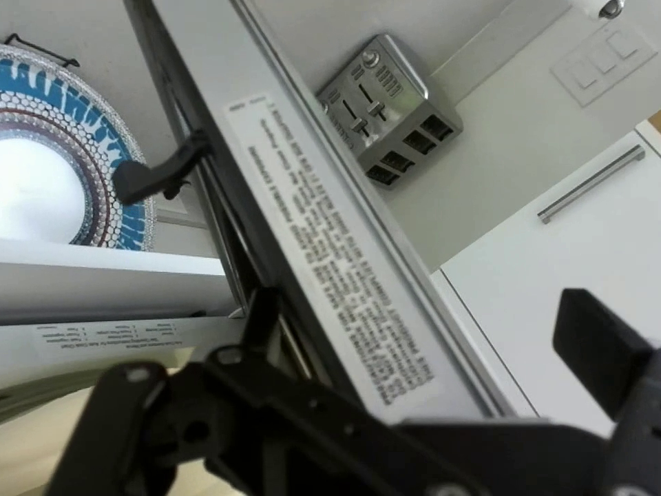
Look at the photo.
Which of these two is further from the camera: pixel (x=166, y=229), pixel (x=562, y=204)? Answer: pixel (x=166, y=229)
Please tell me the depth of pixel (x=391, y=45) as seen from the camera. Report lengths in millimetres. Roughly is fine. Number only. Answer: 1041
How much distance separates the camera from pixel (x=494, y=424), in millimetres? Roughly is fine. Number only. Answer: 96
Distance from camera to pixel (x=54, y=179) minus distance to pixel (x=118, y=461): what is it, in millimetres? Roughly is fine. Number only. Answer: 672
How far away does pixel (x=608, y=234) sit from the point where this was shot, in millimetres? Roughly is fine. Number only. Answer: 779
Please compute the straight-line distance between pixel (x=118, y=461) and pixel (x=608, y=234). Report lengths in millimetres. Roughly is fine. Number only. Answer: 836
